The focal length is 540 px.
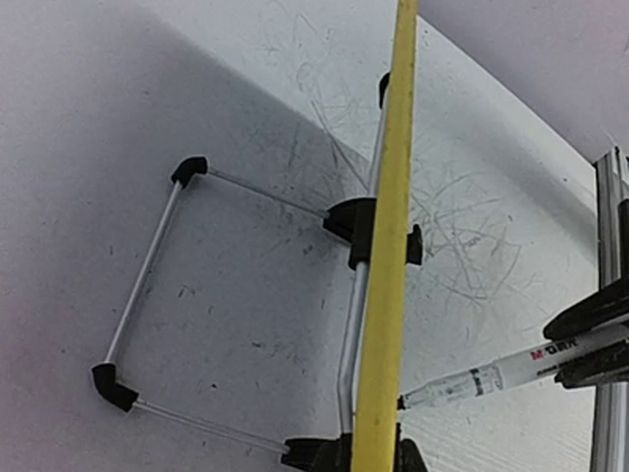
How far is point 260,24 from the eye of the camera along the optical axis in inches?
17.41

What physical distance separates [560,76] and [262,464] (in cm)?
58.7

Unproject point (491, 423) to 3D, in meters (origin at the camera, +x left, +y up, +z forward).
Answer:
(-0.117, -0.131, 0.339)

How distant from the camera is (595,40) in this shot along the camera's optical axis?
1.854 ft

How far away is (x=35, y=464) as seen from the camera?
20.6 cm

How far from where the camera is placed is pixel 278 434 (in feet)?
0.89

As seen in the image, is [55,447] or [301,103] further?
[301,103]

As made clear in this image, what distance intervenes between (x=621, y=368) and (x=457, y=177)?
350 mm

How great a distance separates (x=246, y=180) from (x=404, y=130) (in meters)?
0.25

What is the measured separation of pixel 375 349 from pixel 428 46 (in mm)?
559

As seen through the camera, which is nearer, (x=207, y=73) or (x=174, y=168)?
(x=174, y=168)

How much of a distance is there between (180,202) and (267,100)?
124 millimetres

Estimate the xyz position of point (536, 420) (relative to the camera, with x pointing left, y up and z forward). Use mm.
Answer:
(-161, -141, 360)

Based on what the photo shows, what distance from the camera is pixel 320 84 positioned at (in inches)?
17.25

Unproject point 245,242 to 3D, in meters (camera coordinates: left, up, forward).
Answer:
(0.042, -0.004, 0.324)

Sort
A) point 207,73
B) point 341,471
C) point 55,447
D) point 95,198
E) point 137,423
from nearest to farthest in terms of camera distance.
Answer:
point 341,471 → point 55,447 → point 137,423 → point 95,198 → point 207,73

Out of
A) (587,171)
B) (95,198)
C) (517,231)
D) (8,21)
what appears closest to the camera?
(95,198)

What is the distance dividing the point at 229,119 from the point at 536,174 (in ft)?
1.15

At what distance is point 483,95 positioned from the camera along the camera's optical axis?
0.58 meters

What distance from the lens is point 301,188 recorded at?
1.208 feet

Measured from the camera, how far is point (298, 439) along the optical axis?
0.26 metres

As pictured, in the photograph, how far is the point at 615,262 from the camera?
0.51m
